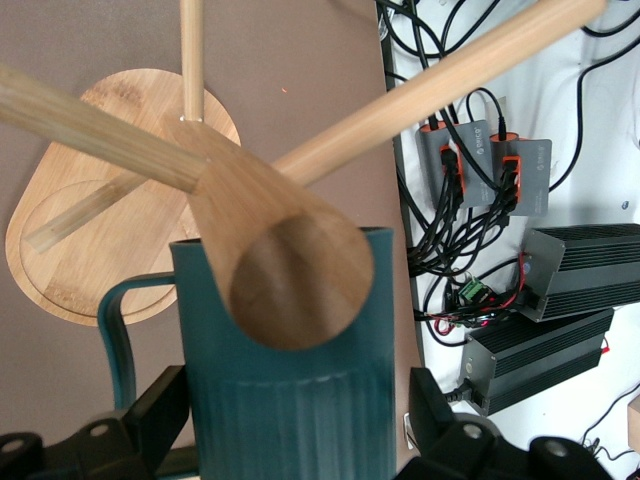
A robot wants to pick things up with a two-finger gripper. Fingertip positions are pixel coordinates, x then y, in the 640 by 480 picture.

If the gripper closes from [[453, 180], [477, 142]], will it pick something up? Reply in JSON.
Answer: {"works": true}

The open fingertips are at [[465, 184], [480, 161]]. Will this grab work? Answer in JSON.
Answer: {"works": true}

